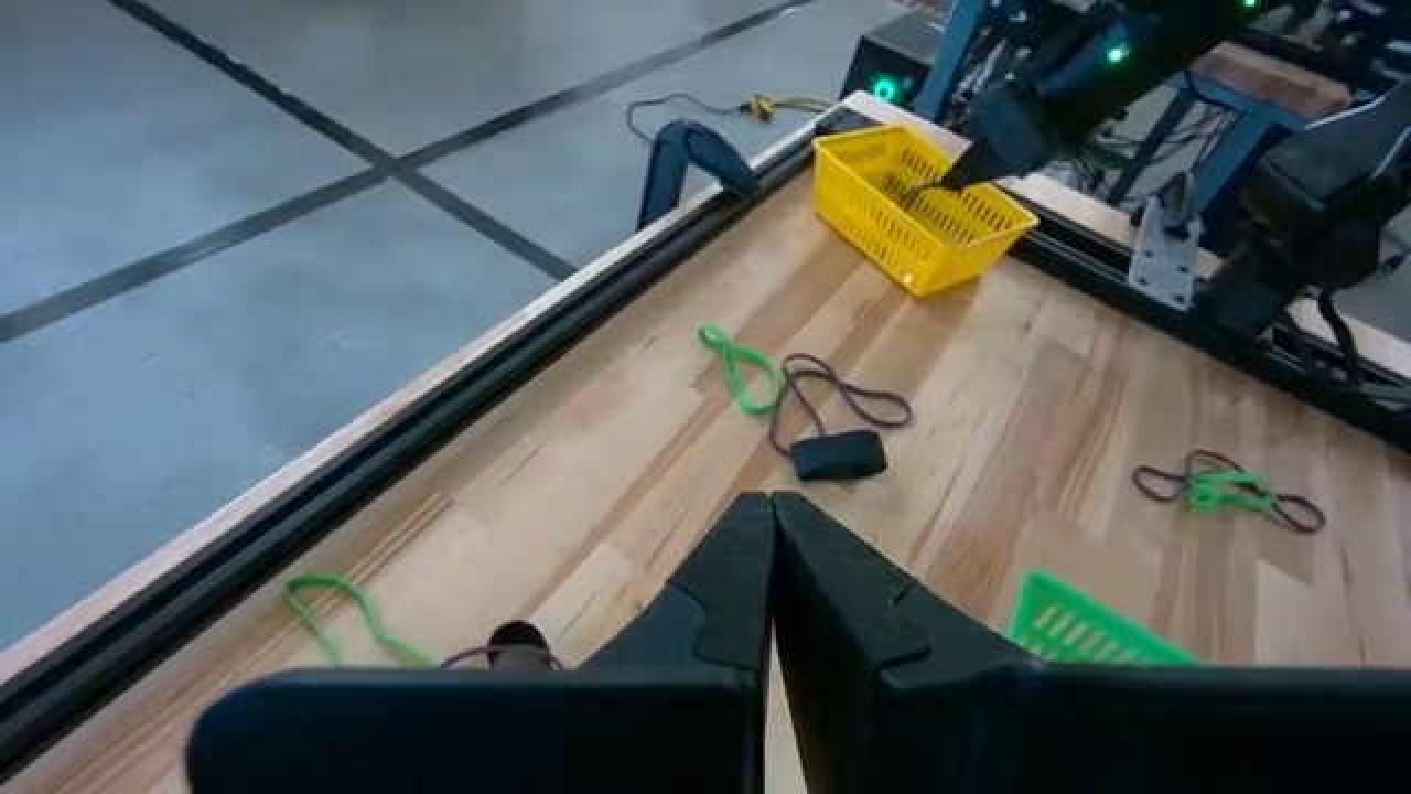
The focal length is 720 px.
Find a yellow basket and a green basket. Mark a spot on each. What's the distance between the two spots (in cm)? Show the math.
Yellow basket: at (929, 254), depth: about 50.4 cm
Green basket: at (1065, 627), depth: about 31.7 cm
Offset in the image plane: about 20.5 cm
Depth offset = 50.4 - 31.7 = 18.7 cm
Total distance = sqrt(offset in the image plane^2 + depth offset^2) = sqrt(20.5^2 + 18.7^2) = 27.7 cm
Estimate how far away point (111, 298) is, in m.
1.50
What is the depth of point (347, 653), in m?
0.29
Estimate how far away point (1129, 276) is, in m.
0.58
